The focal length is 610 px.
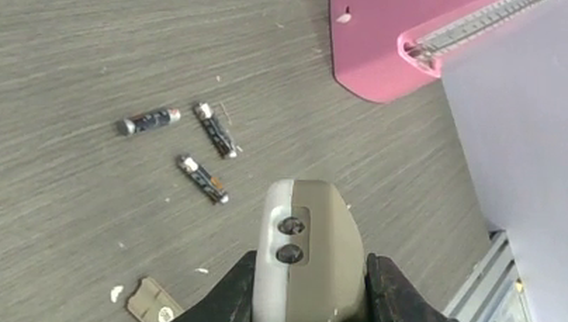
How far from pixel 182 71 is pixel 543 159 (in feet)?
1.597

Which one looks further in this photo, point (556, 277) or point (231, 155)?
point (556, 277)

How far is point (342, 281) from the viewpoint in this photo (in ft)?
0.360

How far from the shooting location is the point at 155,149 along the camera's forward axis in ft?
1.264

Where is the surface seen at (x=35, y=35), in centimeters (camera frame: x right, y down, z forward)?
(-13.4, -6.7, 34.1)

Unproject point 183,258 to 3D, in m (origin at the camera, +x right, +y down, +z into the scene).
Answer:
(-0.062, 0.061, 0.384)

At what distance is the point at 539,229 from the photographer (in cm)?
74.3

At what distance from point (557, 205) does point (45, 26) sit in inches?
24.09

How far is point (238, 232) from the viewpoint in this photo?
425 millimetres

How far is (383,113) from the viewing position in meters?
0.609

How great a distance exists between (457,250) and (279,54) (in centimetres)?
33.0

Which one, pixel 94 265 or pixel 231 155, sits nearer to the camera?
pixel 94 265

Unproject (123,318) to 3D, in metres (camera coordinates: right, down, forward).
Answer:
(-0.090, 0.089, 0.343)

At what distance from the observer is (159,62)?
40.3cm

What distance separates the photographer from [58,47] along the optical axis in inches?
13.78

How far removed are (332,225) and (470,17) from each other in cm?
42.7

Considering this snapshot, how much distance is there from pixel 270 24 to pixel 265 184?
0.136 m

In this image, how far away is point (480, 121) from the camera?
74.1cm

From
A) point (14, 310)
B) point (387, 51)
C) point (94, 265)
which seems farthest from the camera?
point (387, 51)

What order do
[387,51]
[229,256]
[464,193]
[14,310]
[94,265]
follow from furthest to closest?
1. [464,193]
2. [387,51]
3. [229,256]
4. [94,265]
5. [14,310]

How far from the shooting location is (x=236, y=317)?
0.322 ft

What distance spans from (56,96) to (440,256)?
0.443 metres

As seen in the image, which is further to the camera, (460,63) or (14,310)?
(460,63)
